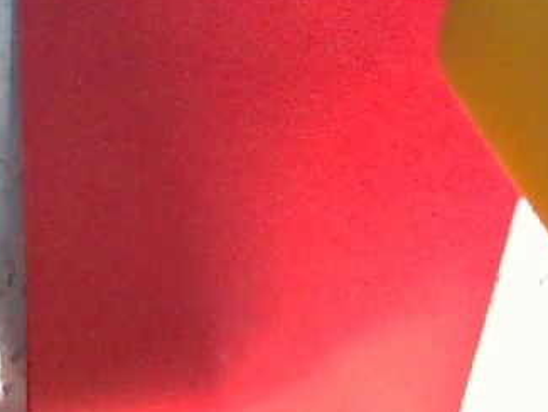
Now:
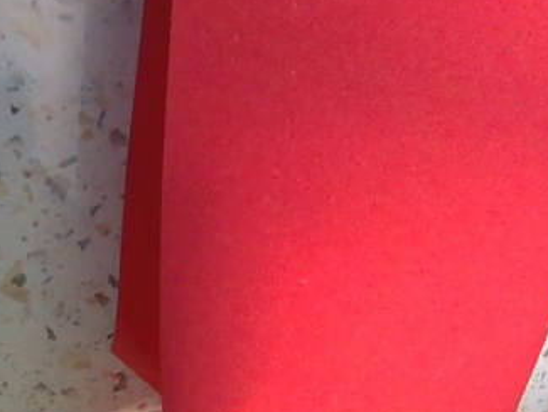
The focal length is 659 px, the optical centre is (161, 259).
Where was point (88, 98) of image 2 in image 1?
out of view
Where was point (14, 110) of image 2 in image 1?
out of view
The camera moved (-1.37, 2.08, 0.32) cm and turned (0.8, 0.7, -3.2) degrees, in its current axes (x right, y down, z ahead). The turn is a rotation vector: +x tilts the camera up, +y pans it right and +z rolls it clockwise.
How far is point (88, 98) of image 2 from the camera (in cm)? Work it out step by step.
Same point in image 1: out of view, so can't triangulate
Estimated depth ≈ 8.3 cm
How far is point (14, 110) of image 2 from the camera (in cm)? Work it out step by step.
Same point in image 1: out of view, so can't triangulate
Estimated depth ≈ 8.0 cm
